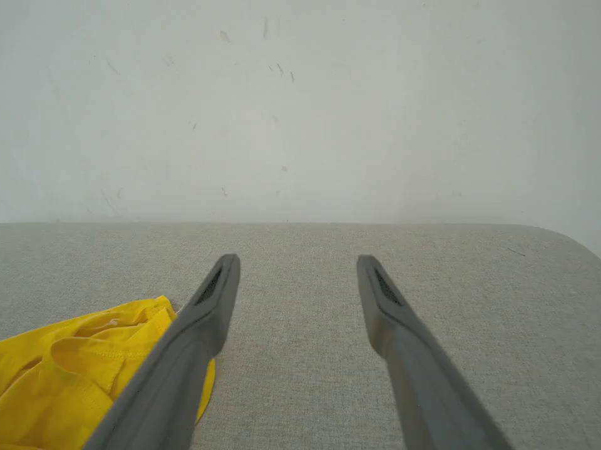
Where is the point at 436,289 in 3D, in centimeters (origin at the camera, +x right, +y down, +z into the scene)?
(14.6, 6.9, 32.6)

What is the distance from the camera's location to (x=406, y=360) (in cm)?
6.7

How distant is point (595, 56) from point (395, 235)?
1.272ft

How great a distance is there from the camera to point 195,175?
1.993 ft

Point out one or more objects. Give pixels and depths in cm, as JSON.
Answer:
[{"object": "shirt", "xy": [57, 369], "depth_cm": 20.5}]

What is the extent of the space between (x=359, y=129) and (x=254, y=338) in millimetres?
392

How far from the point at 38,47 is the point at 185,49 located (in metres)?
0.27

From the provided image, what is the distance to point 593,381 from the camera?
0.749 ft

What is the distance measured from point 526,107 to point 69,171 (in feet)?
2.77

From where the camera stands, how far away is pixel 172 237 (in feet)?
1.48

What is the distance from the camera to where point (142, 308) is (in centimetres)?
29.5

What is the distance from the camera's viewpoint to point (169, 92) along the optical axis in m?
0.54

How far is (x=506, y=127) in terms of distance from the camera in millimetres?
495

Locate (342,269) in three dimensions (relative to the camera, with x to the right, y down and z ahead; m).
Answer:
(0.050, 0.052, 0.362)

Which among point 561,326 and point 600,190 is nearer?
point 561,326

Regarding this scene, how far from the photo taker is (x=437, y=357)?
0.218 ft

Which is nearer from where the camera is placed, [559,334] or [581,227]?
[559,334]
